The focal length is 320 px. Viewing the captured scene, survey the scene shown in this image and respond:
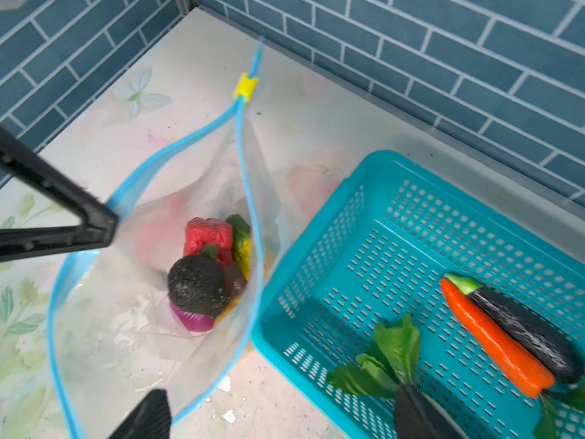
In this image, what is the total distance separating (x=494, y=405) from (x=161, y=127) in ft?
1.986

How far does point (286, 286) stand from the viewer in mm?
358

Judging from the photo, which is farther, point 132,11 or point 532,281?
point 132,11

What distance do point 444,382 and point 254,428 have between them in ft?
0.770

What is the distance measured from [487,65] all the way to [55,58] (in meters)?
0.674

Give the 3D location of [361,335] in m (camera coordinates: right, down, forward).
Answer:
(0.088, 0.139, 0.419)

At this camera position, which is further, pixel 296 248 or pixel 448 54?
pixel 448 54

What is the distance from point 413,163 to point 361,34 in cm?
24.4

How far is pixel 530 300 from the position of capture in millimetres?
394

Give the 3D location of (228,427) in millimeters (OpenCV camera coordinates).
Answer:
(-78, 236, 388)

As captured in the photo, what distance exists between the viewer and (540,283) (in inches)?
14.65

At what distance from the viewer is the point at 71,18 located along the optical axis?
1.737ft

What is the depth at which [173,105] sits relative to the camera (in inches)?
22.42

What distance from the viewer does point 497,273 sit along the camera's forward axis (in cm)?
40.1

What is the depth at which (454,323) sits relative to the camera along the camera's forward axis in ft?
1.391

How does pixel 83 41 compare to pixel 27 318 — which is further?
pixel 83 41

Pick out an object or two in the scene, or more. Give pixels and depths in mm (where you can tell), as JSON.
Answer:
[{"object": "carrot", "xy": [495, 341], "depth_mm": 385}, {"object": "onion", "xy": [193, 318]}]

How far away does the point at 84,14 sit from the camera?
0.542 metres
